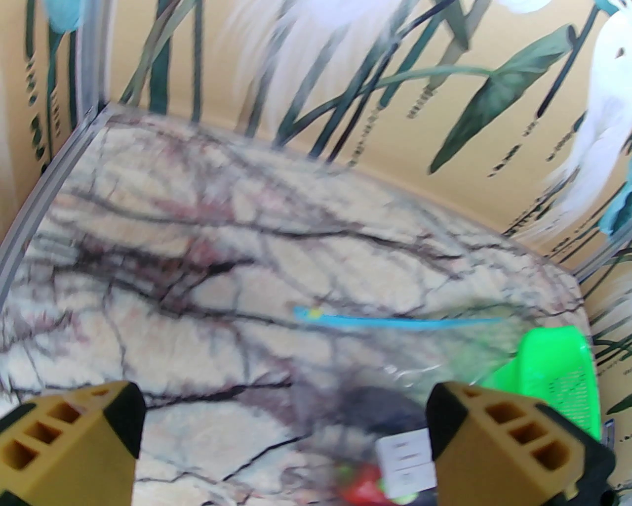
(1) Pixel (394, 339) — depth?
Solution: 32.6 cm
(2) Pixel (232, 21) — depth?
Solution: 31.4 cm
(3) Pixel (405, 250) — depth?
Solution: 40.7 cm
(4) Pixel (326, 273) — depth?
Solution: 34.3 cm
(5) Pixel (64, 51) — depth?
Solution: 27.0 cm
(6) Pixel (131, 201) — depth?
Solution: 30.8 cm
